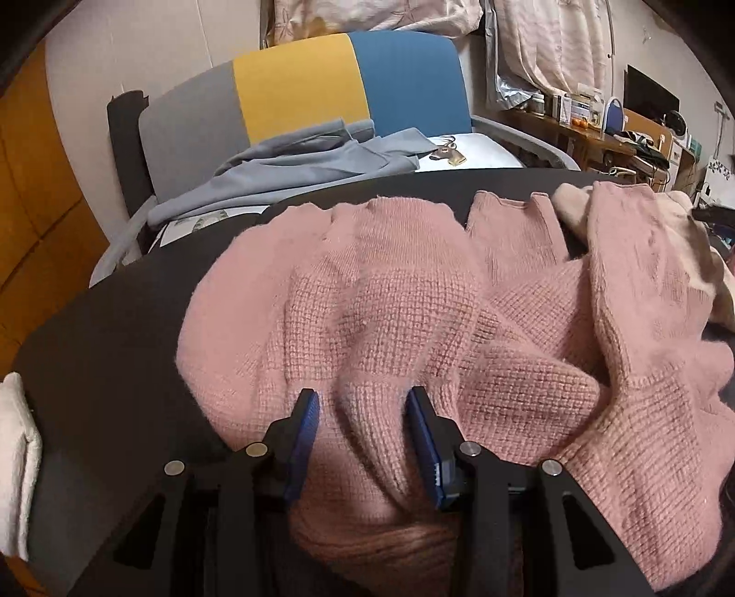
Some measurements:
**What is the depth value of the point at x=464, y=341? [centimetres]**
12.2 cm.

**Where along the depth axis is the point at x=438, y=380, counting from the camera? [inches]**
4.7 in.

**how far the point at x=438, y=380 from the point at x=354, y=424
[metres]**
0.041 m.

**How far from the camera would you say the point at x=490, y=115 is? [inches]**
37.1 in.

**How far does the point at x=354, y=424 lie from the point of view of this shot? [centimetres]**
10.6 cm.

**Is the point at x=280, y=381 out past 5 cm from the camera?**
Yes.

